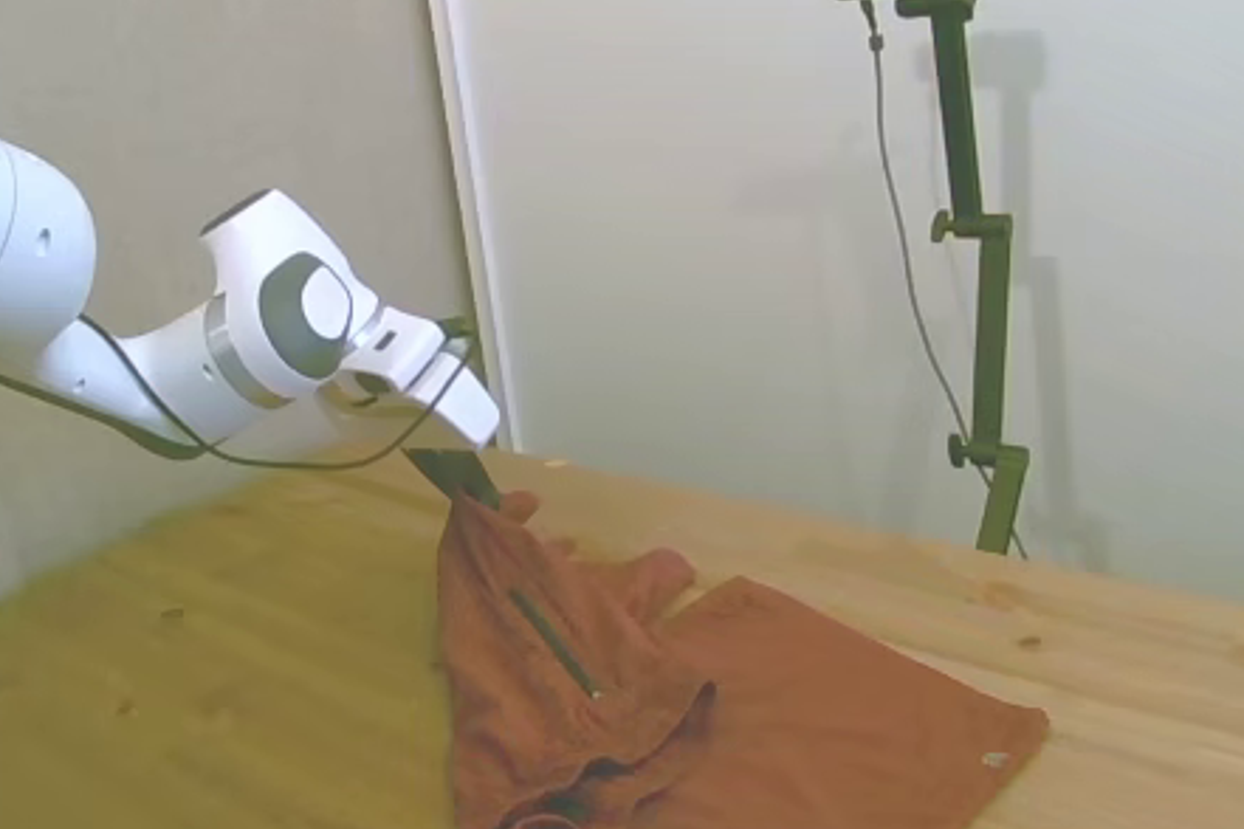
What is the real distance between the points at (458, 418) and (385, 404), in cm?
9.5
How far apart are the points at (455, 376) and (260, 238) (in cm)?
18.2
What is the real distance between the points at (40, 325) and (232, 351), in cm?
17.1
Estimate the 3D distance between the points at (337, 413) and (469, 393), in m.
0.181
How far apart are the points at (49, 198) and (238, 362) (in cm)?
20.9
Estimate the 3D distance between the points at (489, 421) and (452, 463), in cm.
9.0
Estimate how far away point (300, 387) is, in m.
0.790
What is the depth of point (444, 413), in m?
0.862
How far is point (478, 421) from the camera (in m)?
0.876
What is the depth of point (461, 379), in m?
0.872
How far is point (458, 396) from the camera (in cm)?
86.8
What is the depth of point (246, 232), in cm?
81.9
